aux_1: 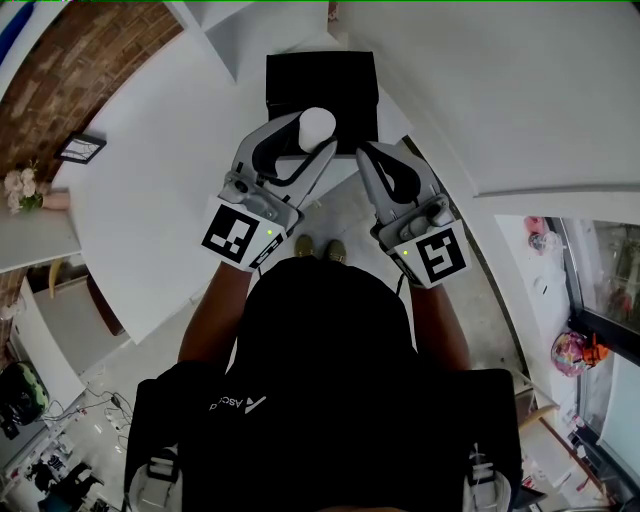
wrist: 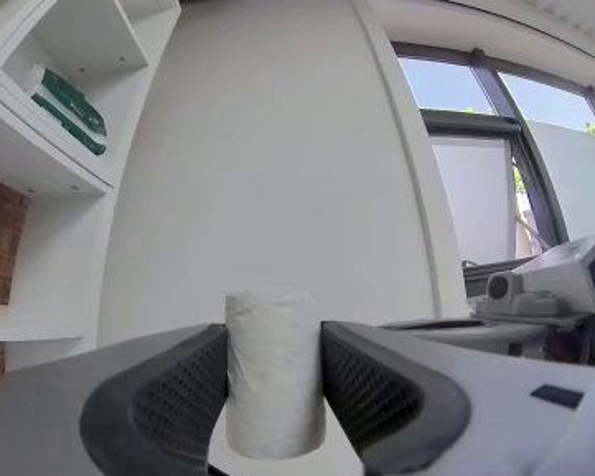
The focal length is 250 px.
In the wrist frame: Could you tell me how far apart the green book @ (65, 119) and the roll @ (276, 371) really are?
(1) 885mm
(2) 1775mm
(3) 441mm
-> 3
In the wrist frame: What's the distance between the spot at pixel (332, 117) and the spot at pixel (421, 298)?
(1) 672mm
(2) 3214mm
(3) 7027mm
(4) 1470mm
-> 1
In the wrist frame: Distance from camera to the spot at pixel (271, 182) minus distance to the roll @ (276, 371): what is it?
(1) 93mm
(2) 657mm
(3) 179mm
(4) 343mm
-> 2
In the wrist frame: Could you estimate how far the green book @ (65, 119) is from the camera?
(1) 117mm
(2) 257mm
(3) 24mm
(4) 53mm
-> 2
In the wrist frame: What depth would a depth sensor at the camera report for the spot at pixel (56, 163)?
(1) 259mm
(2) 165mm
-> 1
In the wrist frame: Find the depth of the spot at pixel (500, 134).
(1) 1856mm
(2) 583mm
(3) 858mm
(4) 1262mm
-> 4
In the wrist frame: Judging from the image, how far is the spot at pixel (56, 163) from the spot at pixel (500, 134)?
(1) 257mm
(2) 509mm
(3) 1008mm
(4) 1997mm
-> 4
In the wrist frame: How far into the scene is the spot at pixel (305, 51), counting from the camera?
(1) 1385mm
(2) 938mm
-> 2
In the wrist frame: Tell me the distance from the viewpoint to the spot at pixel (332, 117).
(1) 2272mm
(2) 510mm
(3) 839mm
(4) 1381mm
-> 3
